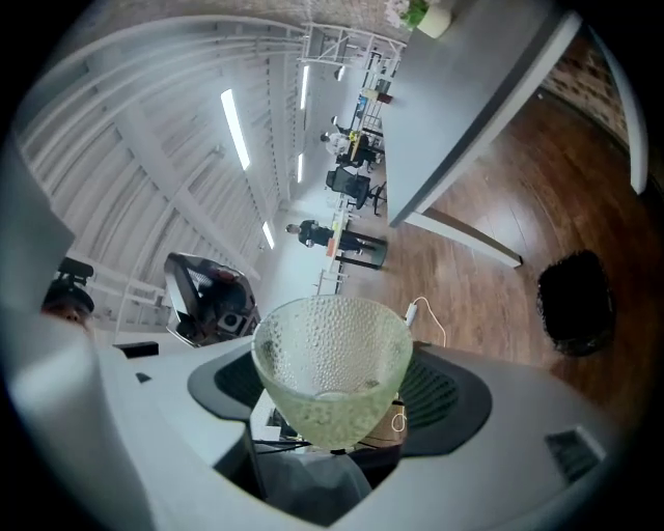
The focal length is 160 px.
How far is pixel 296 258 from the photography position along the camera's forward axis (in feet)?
16.05

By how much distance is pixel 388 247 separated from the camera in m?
2.20

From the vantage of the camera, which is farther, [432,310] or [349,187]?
[349,187]

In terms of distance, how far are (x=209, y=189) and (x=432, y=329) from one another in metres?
3.55

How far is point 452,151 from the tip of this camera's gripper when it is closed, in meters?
0.36

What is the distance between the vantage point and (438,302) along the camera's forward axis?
1052mm

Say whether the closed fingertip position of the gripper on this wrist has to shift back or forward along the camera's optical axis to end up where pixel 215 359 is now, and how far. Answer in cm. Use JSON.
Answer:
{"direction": "back", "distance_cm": 4.9}

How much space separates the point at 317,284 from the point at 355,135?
4.05 metres

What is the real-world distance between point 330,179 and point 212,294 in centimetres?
320.9

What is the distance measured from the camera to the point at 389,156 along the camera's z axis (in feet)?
1.85

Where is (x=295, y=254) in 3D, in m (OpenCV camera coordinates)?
(-1.206, -0.199, 4.914)

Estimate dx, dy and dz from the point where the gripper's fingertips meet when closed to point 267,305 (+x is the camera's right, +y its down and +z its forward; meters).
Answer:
(-2.045, 1.349, 4.454)

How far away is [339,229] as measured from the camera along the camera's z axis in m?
2.05

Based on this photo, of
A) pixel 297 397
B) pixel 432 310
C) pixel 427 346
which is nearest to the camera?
pixel 297 397

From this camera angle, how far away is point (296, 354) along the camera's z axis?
0.331 feet

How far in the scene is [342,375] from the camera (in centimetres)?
10.6

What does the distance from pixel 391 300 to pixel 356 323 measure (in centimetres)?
185.7

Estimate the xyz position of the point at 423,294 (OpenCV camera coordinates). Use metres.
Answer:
(0.806, 0.295, 1.245)

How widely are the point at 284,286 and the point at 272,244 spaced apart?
1371 millimetres

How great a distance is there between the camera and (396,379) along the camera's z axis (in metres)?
0.07

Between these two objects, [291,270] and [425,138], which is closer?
[425,138]

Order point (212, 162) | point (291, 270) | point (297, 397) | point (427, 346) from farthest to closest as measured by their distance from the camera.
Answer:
point (291, 270)
point (212, 162)
point (427, 346)
point (297, 397)

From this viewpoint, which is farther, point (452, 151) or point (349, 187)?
point (349, 187)

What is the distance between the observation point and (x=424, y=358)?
0.07m

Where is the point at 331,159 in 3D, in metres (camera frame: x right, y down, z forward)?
(-0.044, -3.876, 5.311)

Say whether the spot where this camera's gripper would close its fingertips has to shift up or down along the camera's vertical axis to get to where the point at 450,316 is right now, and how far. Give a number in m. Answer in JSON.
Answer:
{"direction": "down", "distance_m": 0.339}

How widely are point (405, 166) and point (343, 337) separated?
50.4 centimetres
